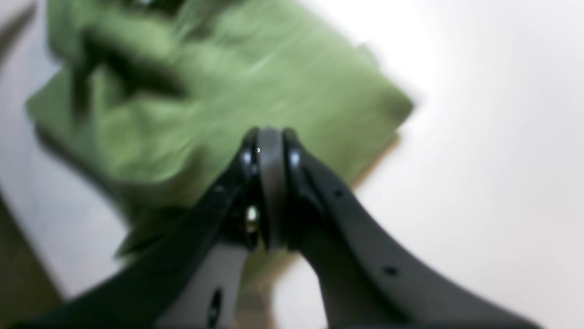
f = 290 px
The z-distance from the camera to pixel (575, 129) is 18.8 cm.
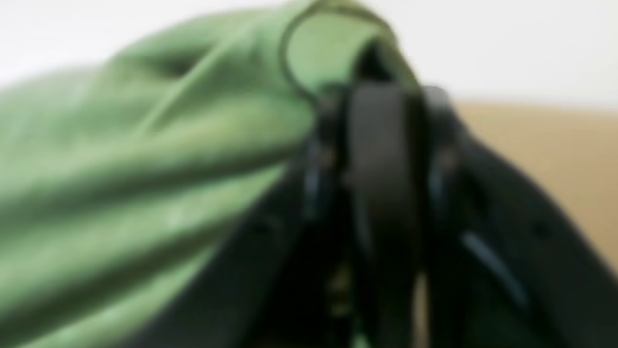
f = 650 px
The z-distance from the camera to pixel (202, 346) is 6.9 cm.
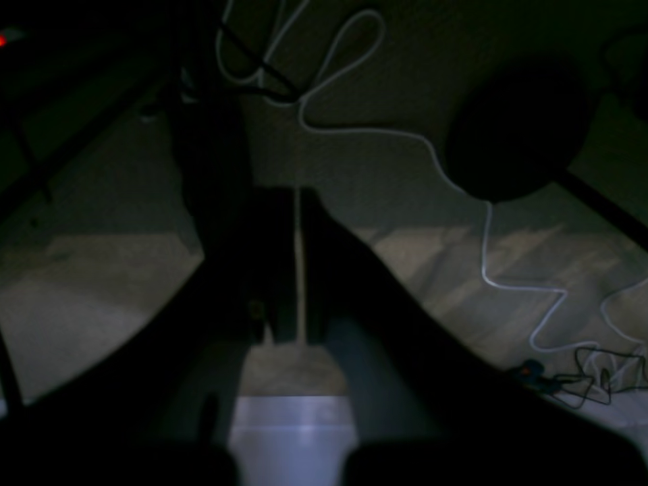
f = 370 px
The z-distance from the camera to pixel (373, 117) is 60.6 cm.
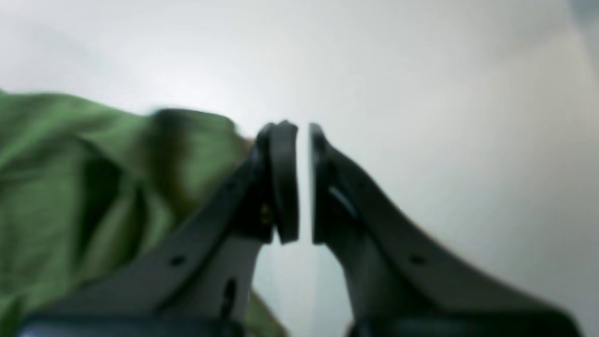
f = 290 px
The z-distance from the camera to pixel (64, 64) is 19.4 cm.
